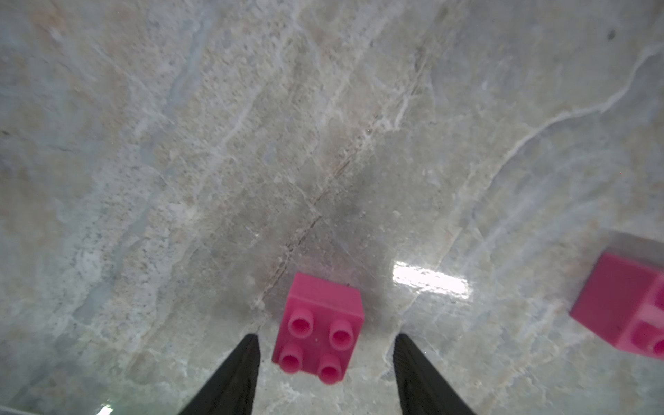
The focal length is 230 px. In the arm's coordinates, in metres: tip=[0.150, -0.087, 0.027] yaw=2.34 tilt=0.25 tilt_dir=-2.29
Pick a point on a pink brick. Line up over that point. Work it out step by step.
Pink brick: at (323, 313)
Going straight down, the gripper lands at: (327, 342)
Gap right in the image ≈ -0.002 m
Gap up in the image ≈ 0.016 m
Image right, in the arm's axes = (cos(yaw), sin(yaw)) = (cos(2.34), sin(2.34)) = (-0.696, 0.718)
Image up, in the arm's axes = (-sin(yaw), cos(yaw)) = (-0.718, -0.696)
Move = gap right × image right + gap up × image up = -0.002 × (-0.696, 0.718) + 0.016 × (-0.718, -0.696) = (-0.010, -0.013) m
Target = tip + move = (0.150, -0.087) + (-0.010, -0.013) = (0.140, -0.100) m
Length of the move = √((-0.010)² + (-0.013)²) = 0.016 m
Lined up before the move (within 0.02 m)? 0.016 < 0.02, so yes
